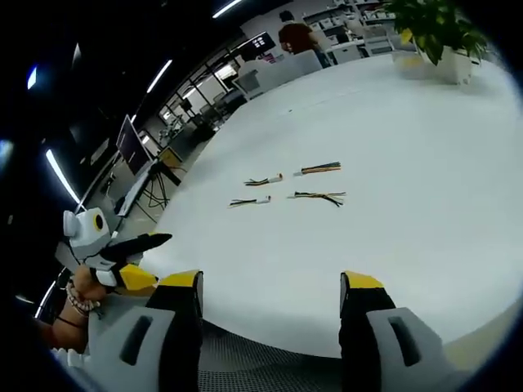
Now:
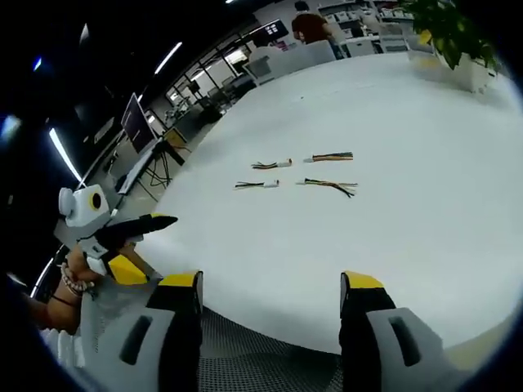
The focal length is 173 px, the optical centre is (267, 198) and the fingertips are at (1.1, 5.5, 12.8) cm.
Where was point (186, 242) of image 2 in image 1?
[185, 261]
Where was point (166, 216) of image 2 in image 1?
[162, 234]
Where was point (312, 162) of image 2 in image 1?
[302, 175]
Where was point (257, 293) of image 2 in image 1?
[255, 306]
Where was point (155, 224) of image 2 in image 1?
[153, 242]
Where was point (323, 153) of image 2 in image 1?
[311, 166]
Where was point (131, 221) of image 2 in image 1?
[131, 240]
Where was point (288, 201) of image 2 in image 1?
[281, 215]
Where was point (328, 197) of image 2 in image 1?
[318, 208]
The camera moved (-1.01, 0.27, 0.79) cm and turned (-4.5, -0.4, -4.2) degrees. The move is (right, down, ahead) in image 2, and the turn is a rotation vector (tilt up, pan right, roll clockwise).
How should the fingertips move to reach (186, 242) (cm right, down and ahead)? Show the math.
Same point in image 1: (185, 261)
Lens distortion: too large to triangulate
Depth: about 31.3 cm
Right of the camera: about -16.3 cm
Down from the camera: about 9.0 cm
From the fingertips = (right, down, depth) - fingertips = (-16.3, 9.0, 31.3) - (1.1, 5.5, 12.8) = (-17.4, 3.5, 18.5) cm
If I closed now, would that point be between the fingertips? no
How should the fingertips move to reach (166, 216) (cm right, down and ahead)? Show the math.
Same point in image 1: (162, 234)
Lens distortion: too large to triangulate
Depth: about 25.8 cm
Right of the camera: about -17.3 cm
Down from the camera: about 3.1 cm
From the fingertips = (right, down, depth) - fingertips = (-17.3, 3.1, 25.8) - (1.1, 5.5, 12.8) = (-18.4, -2.4, 13.0) cm
If I closed now, would that point be between the fingertips? no
